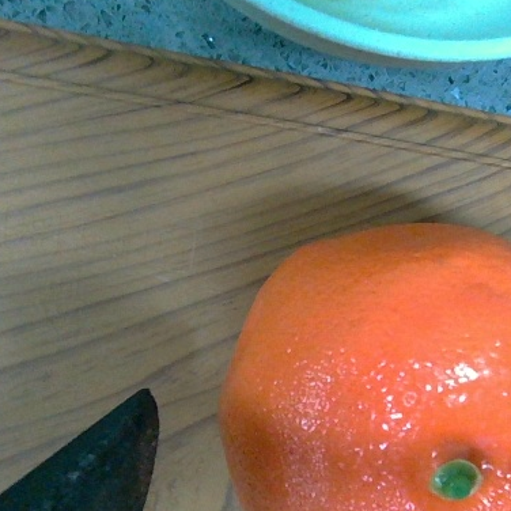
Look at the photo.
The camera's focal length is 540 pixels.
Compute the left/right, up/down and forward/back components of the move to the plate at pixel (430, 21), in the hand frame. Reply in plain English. In gripper coordinates, the offset from the fingertips to the plate at pixel (430, 21) is 0.5 inches to the right, 2.5 inches up and 2.1 inches forward.
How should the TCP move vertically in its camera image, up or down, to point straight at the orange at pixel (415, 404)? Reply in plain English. To aim directly at the orange at pixel (415, 404), the end effector must shift, in its own camera frame, up.
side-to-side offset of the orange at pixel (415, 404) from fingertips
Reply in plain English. Compared with the fingertips, the orange at pixel (415, 404) sits off to the side by 0.1 inches to the right.
